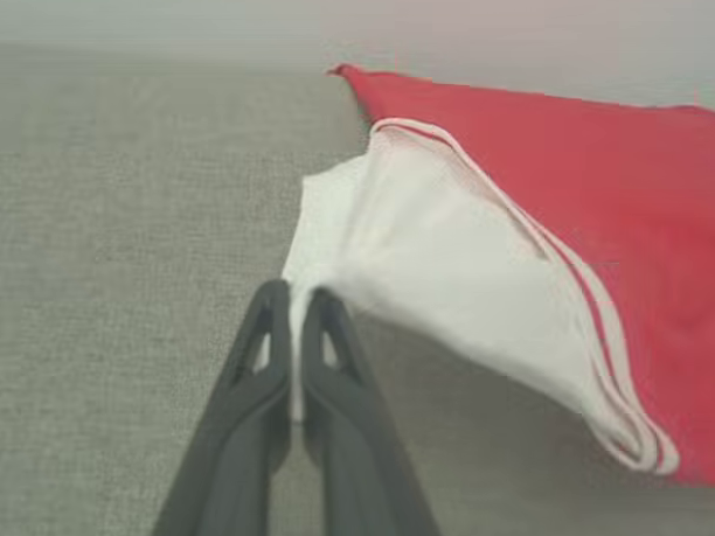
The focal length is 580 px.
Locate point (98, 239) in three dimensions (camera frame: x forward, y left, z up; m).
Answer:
(0.250, 0.118, 0.013)

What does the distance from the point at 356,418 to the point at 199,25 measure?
1.674ft

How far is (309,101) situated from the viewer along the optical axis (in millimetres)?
376

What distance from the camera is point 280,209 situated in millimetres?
285

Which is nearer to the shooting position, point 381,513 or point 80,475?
point 381,513

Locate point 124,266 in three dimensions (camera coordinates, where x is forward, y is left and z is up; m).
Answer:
(0.241, 0.102, 0.001)

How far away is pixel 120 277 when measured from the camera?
237mm

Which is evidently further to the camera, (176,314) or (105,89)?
(105,89)

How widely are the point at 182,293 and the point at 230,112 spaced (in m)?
0.16

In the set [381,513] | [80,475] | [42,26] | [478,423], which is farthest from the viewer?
[42,26]

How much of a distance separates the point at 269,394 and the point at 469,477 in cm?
14.7

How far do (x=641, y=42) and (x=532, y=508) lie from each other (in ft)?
1.67

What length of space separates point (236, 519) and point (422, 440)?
156 mm

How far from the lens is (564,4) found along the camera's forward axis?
20.44 inches

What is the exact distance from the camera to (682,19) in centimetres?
54.0

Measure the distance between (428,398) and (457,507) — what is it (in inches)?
1.61

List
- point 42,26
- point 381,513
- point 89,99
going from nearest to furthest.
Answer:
point 381,513, point 89,99, point 42,26

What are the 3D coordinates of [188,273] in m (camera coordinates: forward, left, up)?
(0.244, 0.074, -0.002)

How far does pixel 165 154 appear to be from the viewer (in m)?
0.31

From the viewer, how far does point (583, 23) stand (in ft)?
1.76

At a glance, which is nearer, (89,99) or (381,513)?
(381,513)

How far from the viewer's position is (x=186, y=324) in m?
0.23

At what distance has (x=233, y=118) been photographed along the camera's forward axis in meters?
0.35
